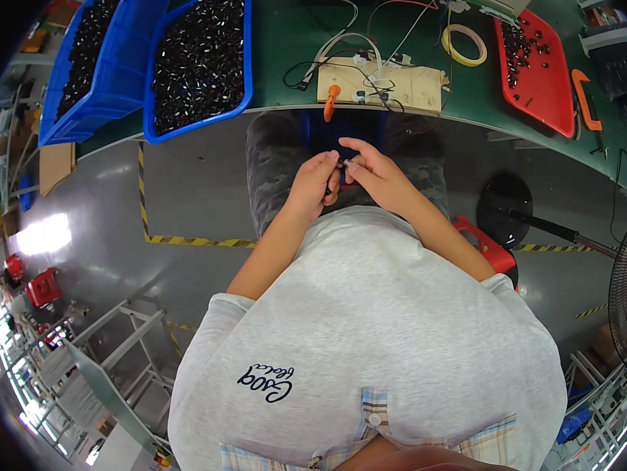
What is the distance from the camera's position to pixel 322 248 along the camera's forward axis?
40.0 cm

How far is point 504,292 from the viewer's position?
26.8 cm

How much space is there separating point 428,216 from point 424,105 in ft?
0.60

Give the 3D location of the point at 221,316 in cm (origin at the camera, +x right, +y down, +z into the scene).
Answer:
(-14.0, 12.1, 33.0)

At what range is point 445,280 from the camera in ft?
0.94

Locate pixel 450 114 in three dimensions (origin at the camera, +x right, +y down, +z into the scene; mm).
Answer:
(234, -214, 330)

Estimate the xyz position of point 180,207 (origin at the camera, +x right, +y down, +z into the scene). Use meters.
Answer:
(-0.759, -0.161, 1.211)

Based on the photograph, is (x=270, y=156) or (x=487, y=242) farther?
(x=487, y=242)

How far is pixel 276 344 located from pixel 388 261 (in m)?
0.18

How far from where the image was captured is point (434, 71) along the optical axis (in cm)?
29.2

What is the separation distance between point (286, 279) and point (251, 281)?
0.07 m

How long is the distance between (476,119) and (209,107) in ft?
1.54

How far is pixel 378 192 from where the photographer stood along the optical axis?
1.149 feet

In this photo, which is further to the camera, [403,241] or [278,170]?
[278,170]

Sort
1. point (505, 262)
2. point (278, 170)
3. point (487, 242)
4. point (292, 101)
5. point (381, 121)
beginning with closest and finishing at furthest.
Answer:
1. point (292, 101)
2. point (278, 170)
3. point (505, 262)
4. point (487, 242)
5. point (381, 121)

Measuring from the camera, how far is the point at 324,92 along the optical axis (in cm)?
32.5

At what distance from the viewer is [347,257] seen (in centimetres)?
35.6

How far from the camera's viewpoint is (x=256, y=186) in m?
0.56

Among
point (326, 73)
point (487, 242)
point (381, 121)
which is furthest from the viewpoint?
point (381, 121)

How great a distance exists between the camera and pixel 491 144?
36.68 inches

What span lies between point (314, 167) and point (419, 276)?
0.796ft

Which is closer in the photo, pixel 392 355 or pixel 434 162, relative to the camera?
pixel 392 355

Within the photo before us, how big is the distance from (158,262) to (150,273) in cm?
13.9
